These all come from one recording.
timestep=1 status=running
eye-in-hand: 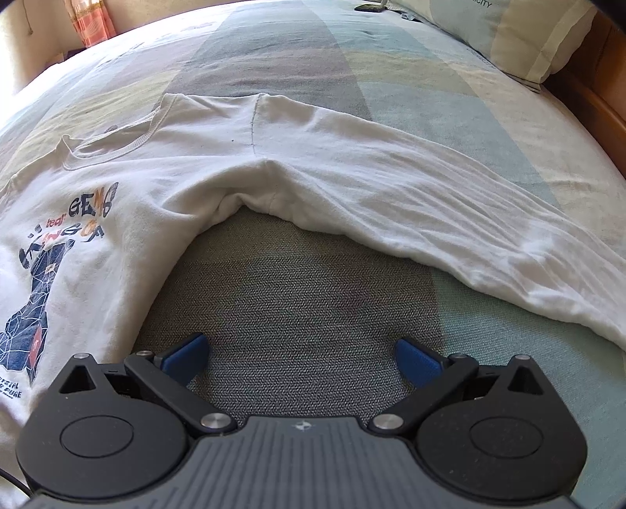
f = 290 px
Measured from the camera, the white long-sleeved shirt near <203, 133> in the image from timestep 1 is 22.9 centimetres away.
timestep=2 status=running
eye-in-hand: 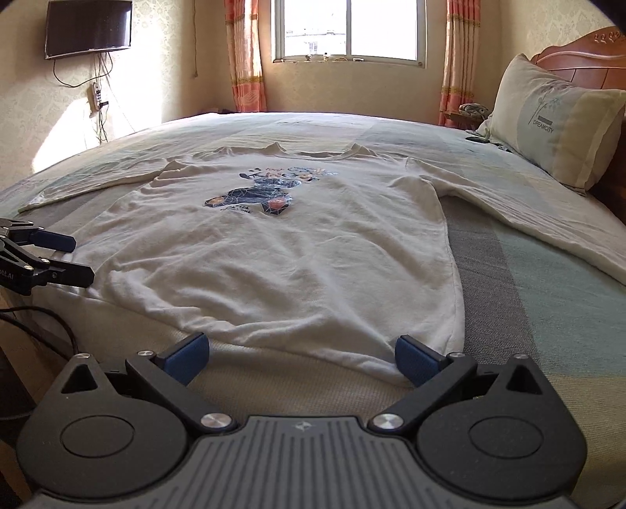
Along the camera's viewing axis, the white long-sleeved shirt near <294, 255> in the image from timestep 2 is 22.9 centimetres out.
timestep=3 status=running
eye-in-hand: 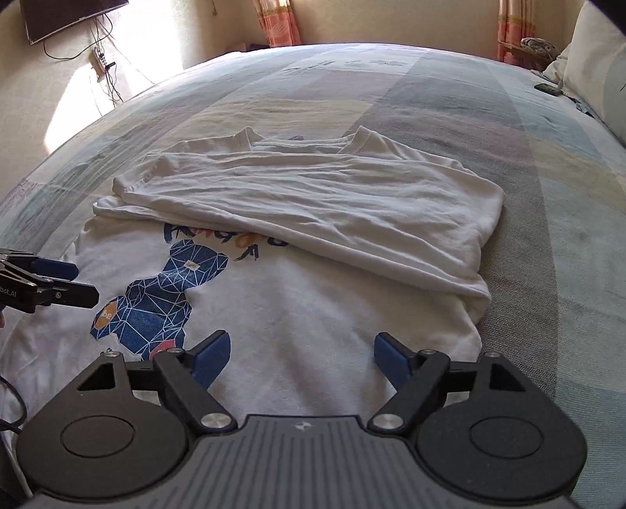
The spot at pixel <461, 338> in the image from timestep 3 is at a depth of 13.6 centimetres.
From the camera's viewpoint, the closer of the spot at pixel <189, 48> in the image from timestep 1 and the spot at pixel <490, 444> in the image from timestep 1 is the spot at pixel <490, 444> in the image from timestep 1.
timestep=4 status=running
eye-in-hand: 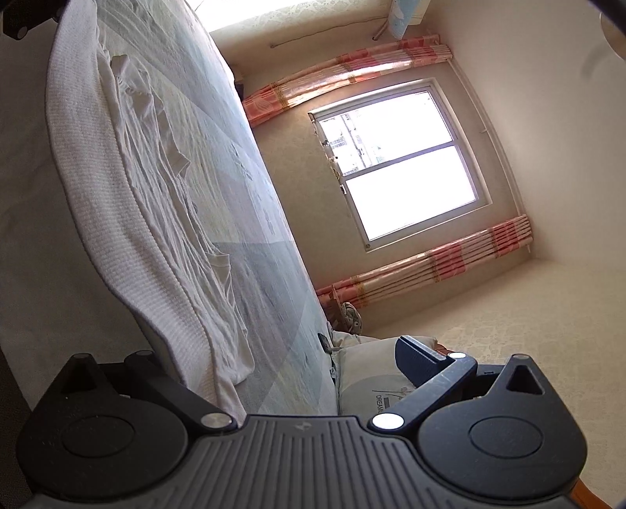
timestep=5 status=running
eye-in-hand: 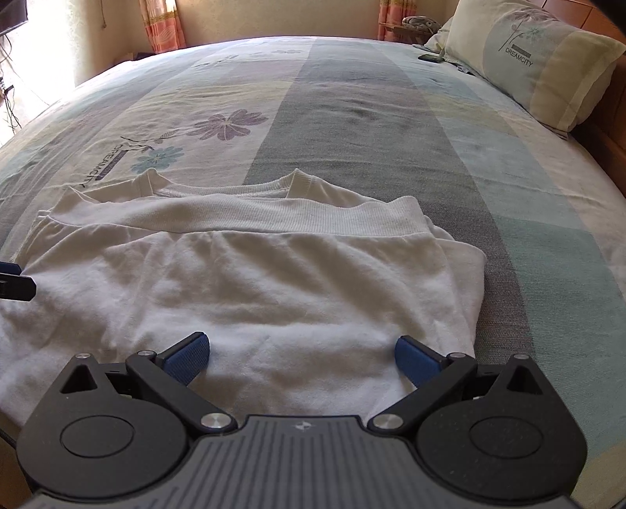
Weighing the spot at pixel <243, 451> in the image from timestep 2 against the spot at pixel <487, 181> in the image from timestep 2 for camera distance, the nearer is the spot at pixel <243, 451> in the image from timestep 2.
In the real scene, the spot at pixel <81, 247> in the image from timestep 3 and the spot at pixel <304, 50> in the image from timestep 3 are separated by 120.2 centimetres, point to point.
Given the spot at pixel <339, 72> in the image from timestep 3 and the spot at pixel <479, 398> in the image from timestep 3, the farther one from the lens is the spot at pixel <339, 72> in the image from timestep 3.
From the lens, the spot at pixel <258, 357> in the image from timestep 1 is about 14.3 centimetres away.
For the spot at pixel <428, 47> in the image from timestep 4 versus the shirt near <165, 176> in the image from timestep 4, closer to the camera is the shirt near <165, 176> in the image from timestep 4.
